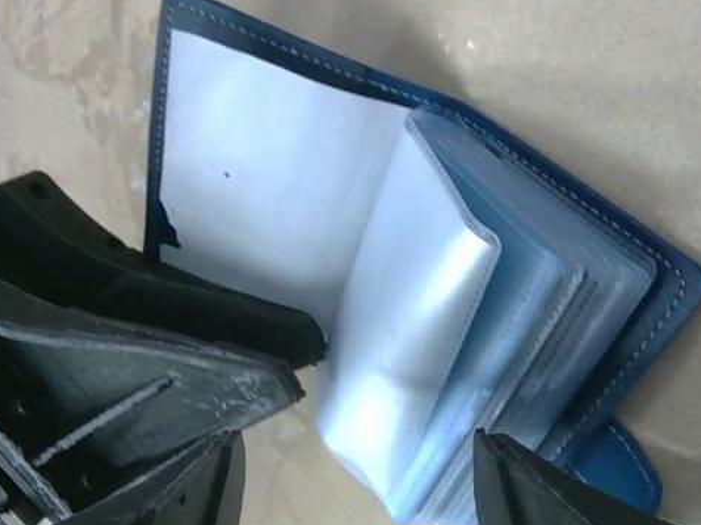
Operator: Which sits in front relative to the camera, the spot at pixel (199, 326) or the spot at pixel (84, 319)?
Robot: the spot at pixel (84, 319)
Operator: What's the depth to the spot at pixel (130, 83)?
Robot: ~30.6cm
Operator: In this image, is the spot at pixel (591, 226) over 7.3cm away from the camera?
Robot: yes
